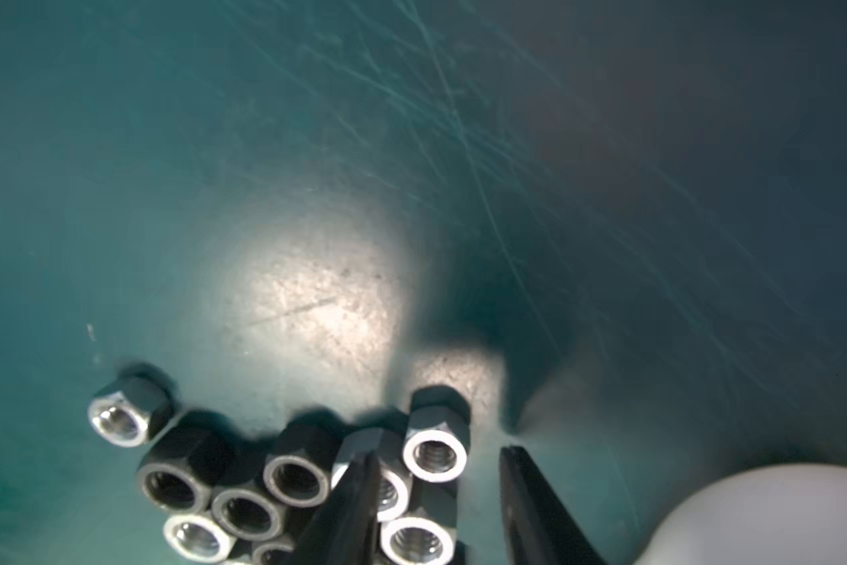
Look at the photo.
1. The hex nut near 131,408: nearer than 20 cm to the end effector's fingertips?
yes
